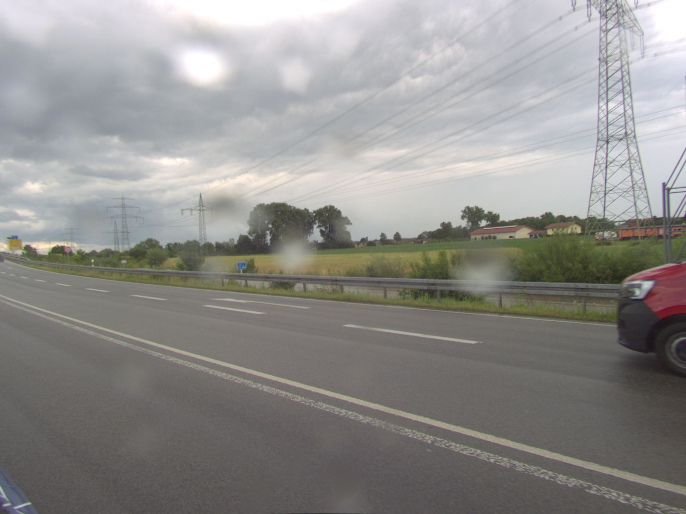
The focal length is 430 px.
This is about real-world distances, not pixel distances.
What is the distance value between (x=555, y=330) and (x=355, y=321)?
4.10m

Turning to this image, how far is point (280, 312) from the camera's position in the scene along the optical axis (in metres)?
11.9

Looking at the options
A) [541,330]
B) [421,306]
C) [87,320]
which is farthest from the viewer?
[421,306]

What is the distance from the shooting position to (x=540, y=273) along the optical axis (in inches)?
1121

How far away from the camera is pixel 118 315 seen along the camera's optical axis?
11082 mm

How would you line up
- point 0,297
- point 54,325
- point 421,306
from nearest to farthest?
point 54,325 → point 421,306 → point 0,297

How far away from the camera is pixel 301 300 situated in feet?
48.8

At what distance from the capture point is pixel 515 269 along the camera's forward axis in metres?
29.9

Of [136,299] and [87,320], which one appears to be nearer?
[87,320]

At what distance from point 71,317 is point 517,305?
12188mm

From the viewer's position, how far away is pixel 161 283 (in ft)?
79.9

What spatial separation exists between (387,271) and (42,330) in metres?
31.3

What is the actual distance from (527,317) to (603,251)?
787 inches

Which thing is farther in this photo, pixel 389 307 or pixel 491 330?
pixel 389 307

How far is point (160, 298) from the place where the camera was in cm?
1649

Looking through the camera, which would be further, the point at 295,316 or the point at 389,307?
the point at 389,307

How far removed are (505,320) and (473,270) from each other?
18.9ft

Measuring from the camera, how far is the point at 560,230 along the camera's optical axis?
28.5 metres

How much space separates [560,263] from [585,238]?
2184mm

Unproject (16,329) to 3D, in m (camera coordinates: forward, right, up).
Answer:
(9.23, -7.26, -1.56)

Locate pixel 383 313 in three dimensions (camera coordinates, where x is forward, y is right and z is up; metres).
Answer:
(11.46, 1.06, -1.46)

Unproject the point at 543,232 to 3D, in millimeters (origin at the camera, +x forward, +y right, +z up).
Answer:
(28856, 13255, 1594)

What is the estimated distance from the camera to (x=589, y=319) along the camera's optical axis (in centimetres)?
1001
